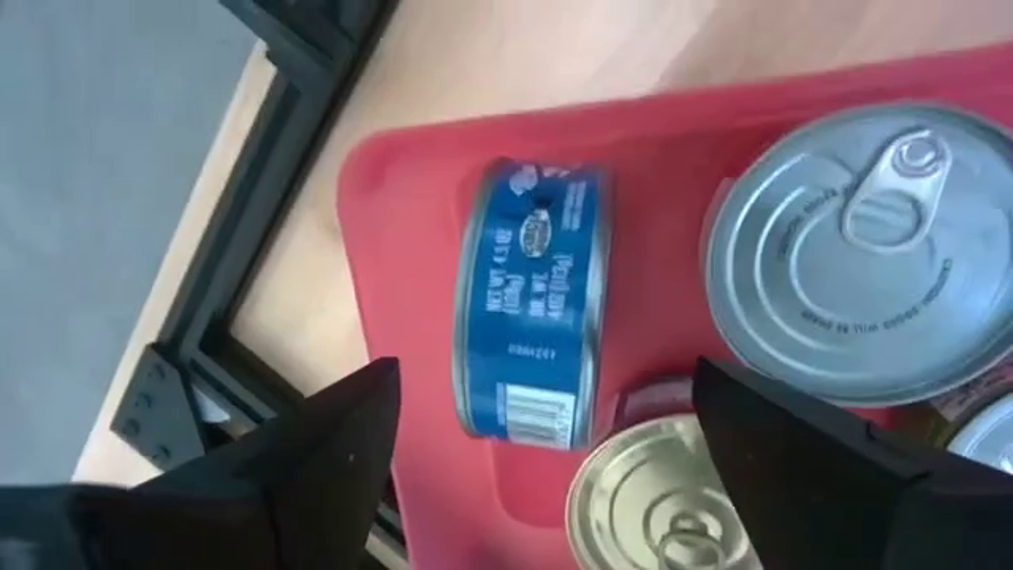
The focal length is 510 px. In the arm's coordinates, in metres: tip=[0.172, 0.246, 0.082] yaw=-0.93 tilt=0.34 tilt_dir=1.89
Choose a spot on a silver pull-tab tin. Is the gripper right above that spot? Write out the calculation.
Silver pull-tab tin: pixel (857, 252)
Where the gripper would land: (573, 353)
Error right in the image: about 0.072 m
Error up in the image: about 0.019 m
Image right, in the arm's axes = (cos(yaw), sin(yaw)) = (cos(-0.93), sin(-0.93)) = (0.598, -0.802)
Image up, in the arm's axes = (-sin(yaw), cos(yaw)) = (0.802, 0.598)
Move = error right * image right + error up * image up = 0.072 * (0.598, -0.802) + 0.019 * (0.802, 0.598) = (0.058, -0.046) m
New position = tip + move = (0.172, 0.246) + (0.058, -0.046) = (0.230, 0.200) m
Distance to move = sqrt(0.058^2 + (-0.046)^2) = 0.074 m
Lined up (within 0.02 m)? 0.074 >= 0.02, so no
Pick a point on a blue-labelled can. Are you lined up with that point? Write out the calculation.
Blue-labelled can: pixel (531, 301)
Where the gripper would land: (573, 353)
Error right in the image: about -0.011 m
Error up in the image: about 0.012 m
Image right, in the arm's axes = (cos(yaw), sin(yaw)) = (cos(-0.93), sin(-0.93)) = (0.598, -0.802)
Image up, in the arm's axes = (-sin(yaw), cos(yaw)) = (0.802, 0.598)
Move = error right * image right + error up * image up = -0.011 * (0.598, -0.802) + 0.012 * (0.802, 0.598) = (0.003, 0.016) m
New position = tip + move = (0.172, 0.246) + (0.003, 0.016) = (0.175, 0.262) m
Distance to move = sqrt(0.003^2 + 0.016^2) = 0.016 m
Lined up (within 0.02 m)? 0.016 < 0.02, so yes
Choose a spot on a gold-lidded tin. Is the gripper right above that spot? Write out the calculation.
Gold-lidded tin: pixel (673, 491)
Where the gripper would land: (573, 353)
Error right in the image: about 0.026 m
Error up in the image: about -0.062 m
Image right, in the arm's axes = (cos(yaw), sin(yaw)) = (cos(-0.93), sin(-0.93)) = (0.598, -0.802)
Image up, in the arm's axes = (-sin(yaw), cos(yaw)) = (0.802, 0.598)
Move = error right * image right + error up * image up = 0.026 * (0.598, -0.802) + (-0.062) * (0.802, 0.598) = (-0.034, -0.058) m
New position = tip + move = (0.172, 0.246) + (-0.034, -0.058) = (0.138, 0.188) m
Distance to move = sqrt((-0.034)^2 + (-0.058)^2) = 0.067 m
Lined up (within 0.02 m)? 0.067 >= 0.02, so no
